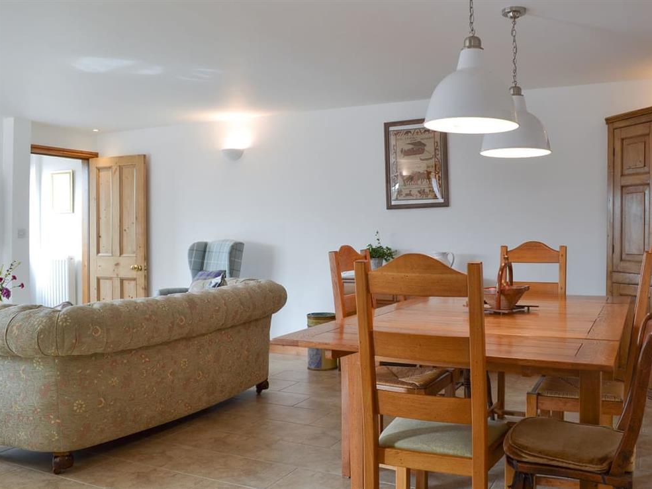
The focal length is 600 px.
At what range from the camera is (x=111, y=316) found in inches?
114

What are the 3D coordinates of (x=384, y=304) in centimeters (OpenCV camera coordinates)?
(49, 51, 505)

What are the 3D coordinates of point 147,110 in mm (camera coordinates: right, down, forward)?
(-1718, -1297, 5786)

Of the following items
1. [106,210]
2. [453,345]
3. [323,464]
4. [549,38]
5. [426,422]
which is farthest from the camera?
[106,210]

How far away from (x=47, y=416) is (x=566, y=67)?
13.2ft

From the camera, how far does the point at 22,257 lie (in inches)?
245

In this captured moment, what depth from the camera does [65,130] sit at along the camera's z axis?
6786 mm

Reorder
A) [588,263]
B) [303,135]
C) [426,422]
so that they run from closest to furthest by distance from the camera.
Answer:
[426,422] → [588,263] → [303,135]

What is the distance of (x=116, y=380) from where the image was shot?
3.04m

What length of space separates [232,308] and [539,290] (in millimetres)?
1884

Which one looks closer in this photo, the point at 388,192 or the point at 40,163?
the point at 388,192

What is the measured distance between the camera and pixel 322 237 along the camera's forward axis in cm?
587

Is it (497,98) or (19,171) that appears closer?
(497,98)

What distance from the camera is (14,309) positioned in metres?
2.83

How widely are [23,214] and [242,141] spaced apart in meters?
2.40

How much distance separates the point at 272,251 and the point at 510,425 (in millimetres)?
4283

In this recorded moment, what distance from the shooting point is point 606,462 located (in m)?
1.63

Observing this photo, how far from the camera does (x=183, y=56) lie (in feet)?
13.2

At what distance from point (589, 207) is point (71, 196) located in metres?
6.22

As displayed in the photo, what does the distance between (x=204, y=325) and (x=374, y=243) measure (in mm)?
2491

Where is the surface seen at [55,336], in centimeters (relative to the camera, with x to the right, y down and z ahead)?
(-122, 42, 271)

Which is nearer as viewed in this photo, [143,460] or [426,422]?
[426,422]

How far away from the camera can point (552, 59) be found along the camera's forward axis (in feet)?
13.6
